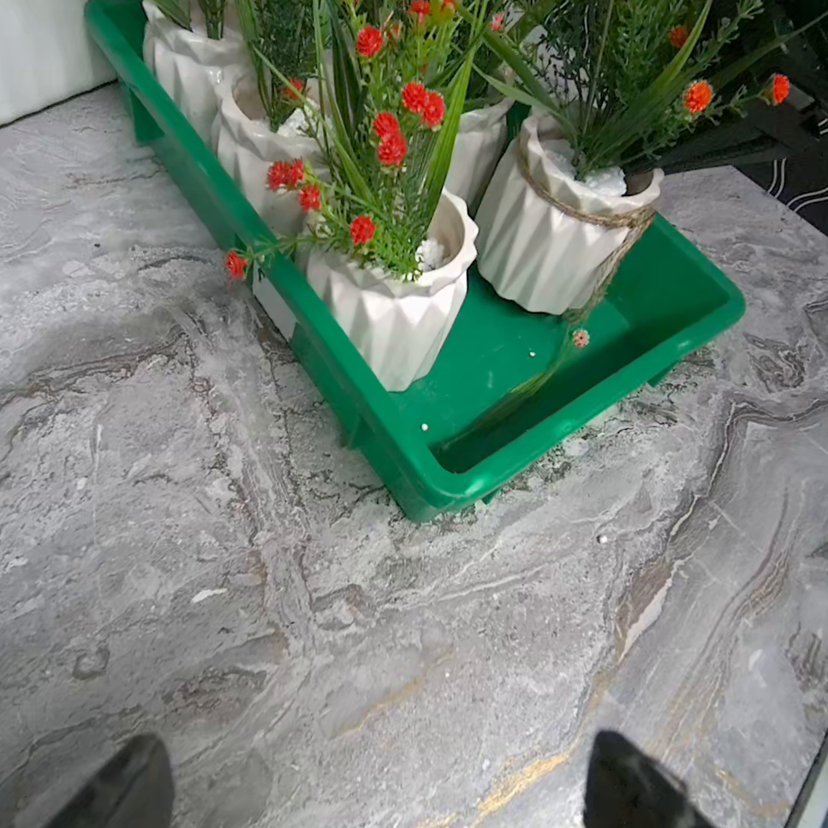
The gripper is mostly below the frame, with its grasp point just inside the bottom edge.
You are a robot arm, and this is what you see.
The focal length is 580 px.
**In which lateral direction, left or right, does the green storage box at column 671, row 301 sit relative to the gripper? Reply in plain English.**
In the photo, the green storage box at column 671, row 301 is found to the right of the gripper.

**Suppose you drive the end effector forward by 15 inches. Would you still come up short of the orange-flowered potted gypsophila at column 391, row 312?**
no

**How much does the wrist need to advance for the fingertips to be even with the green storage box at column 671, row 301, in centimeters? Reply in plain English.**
Along the gripper's pointing direction, the green storage box at column 671, row 301 lies ahead of the fingertips by 30.5 centimeters.

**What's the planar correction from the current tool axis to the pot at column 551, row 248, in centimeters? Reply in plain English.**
To center the pot at column 551, row 248 on the tool axis, the gripper moves 9.6 centimeters to the right and 3.5 centimeters up.

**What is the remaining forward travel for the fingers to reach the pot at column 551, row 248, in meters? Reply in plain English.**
Along the gripper's pointing direction, the pot at column 551, row 248 lies ahead of the fingertips by 0.279 meters.

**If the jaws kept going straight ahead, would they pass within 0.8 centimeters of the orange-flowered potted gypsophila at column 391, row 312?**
no

